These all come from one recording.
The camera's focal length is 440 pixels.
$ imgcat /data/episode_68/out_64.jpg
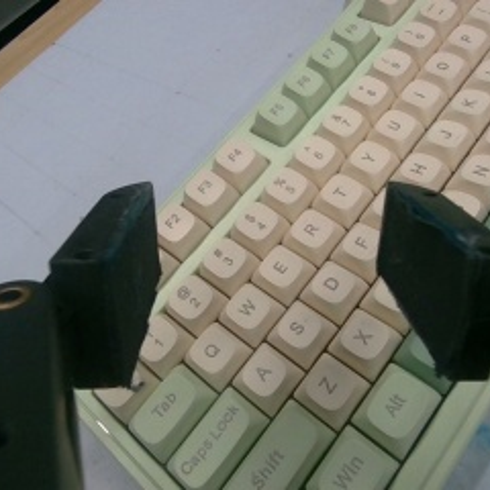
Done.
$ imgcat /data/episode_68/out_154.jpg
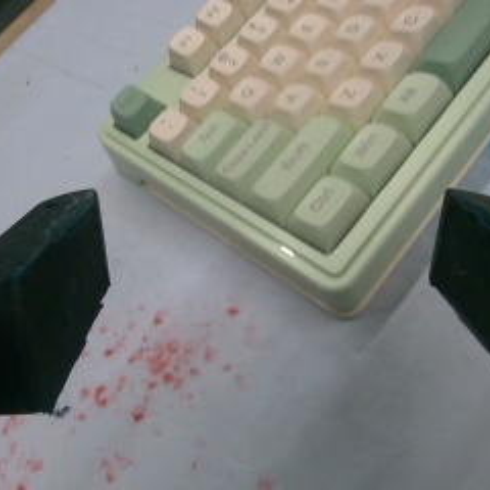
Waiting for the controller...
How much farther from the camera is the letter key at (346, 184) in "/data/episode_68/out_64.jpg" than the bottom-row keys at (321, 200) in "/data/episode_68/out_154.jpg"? 1.3 inches
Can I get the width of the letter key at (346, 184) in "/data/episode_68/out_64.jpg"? around 0.6 inches
